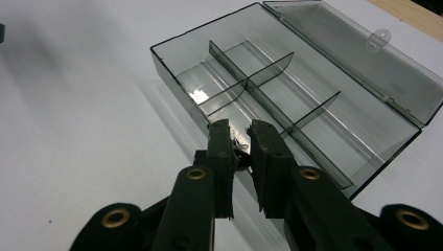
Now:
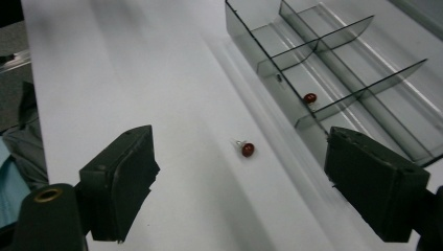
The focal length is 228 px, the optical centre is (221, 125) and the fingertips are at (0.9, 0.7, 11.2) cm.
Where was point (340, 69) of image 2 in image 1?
[269, 106]
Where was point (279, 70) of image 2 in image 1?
[205, 117]
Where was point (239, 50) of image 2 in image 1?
[173, 93]
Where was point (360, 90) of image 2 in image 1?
[290, 126]
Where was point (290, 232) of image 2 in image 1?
out of view
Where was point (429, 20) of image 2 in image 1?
[337, 59]
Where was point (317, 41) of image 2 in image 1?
[246, 80]
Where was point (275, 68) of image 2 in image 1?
[202, 115]
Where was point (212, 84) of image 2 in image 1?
[147, 132]
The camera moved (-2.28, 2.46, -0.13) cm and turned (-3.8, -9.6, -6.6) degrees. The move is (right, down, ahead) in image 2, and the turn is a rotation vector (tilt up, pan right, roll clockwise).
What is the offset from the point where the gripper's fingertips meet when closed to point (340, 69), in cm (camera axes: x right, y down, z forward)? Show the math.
In image 1: (269, 106)
Lens distortion: small
Without the rotation = (269, 106) rotated by (3.8, 9.6, 6.6) degrees = (314, 98)
Disparity in y = 98 − 69 = 29 px
Pixels from centre = 98 − 125 = -27 px
Depth = (focal length × move down − pixels from centre × move ahead) / disparity = (228 × 2.46 − (-27) × (-0.13)) / 29 = (560.88 − 3.51) / 29 = 557.37 / 29 = 19.2 cm
Right of the camera = (x − centre x) × depth / focal length = (340 − 221) × 19.2 / 228 = 10.0 cm
Down from the camera = (y − centre y) × depth / focal length = (69 − 125) × 19.2 / 228 = -4.7 cm
Offset = (right, down, depth) − fingertips = (10.0, -4.7, 19.2) − (0.9, 0.7, 11.2) = (9.1, -5.4, 8.0) cm
Is that point where the fingertips would close? no
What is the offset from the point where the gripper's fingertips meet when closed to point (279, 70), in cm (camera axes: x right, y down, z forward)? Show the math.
In image 1: (205, 117)
Lens distortion: small
Without the rotation = (205, 117) rotated by (3.8, 9.6, 6.6) degrees = (245, 102)
Disparity in x = 245 − 279 = -34 px
Pixels from centre = 245 − 221 = 24 px
Depth = (focal length × move right − pixels from centre × move ahead) / disparity = (228 × (-2.28) − 24 × (-0.13)) / (-34) = (-519.84 − (-3.12)) / (-34) = -516.72 / (-34) = 15.2 cm
Right of the camera = (x − centre x) × depth / focal length = (279 − 221) × 15.2 / 228 = 3.9 cm
Down from the camera = (y − centre y) × depth / focal length = (70 − 125) × 15.2 / 228 = -3.7 cm
Offset = (right, down, depth) − fingertips = (3.9, -3.7, 15.2) − (0.9, 0.7, 11.2) = (3.0, -4.4, 4.0) cm
Is that point where the fingertips would close? no
